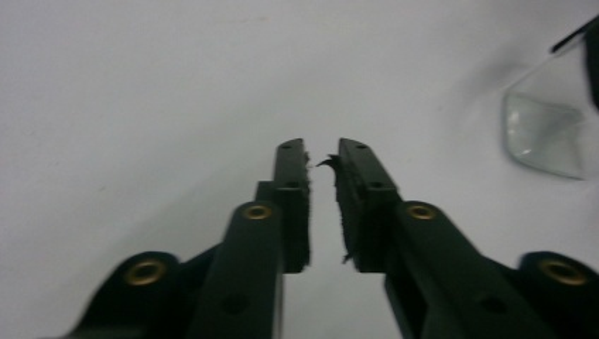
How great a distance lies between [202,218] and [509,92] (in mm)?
276

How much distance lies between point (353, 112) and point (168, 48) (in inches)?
5.61

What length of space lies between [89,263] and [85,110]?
3.75 inches

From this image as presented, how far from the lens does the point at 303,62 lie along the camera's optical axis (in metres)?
0.238

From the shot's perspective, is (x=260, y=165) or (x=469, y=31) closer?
(x=260, y=165)

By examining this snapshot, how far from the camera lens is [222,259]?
0.204 feet

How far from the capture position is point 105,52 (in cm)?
21.0

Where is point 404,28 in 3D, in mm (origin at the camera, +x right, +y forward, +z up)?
(94, 274, 126)

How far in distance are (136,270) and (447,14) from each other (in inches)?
13.19

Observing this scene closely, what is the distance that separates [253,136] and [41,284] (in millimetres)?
139

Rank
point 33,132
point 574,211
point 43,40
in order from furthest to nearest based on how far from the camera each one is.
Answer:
point 574,211
point 43,40
point 33,132

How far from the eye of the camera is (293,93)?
0.226 m

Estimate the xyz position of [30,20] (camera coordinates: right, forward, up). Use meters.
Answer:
(-0.184, 0.208, 0.102)

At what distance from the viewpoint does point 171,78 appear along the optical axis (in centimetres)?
21.2

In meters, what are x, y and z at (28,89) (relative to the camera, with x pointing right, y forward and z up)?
(-0.169, 0.190, 0.050)

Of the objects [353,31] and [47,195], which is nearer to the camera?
[47,195]

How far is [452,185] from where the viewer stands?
0.223m

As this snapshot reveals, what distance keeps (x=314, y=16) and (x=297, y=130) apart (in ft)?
0.368

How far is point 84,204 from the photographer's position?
172 millimetres

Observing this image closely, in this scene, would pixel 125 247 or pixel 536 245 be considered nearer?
pixel 125 247

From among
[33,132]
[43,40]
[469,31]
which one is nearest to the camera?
[33,132]

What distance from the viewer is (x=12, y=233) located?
16.0cm

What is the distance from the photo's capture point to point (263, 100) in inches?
8.62
